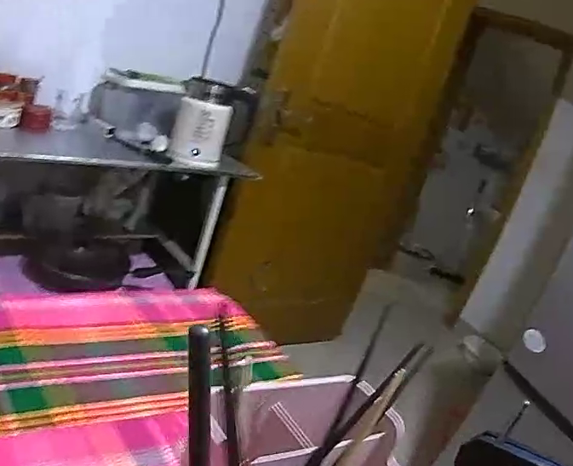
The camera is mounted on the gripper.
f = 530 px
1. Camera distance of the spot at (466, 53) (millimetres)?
Close to 3339 millimetres.
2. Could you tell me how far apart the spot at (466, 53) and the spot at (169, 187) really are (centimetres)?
I'd say 251.5 centimetres.
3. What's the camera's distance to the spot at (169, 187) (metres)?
Somewhere near 1.819 metres.
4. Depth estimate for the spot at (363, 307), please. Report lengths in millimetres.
Somewhere near 2903 millimetres.
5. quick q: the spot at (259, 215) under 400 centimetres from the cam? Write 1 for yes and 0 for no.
1
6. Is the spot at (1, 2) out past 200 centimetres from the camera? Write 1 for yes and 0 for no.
0
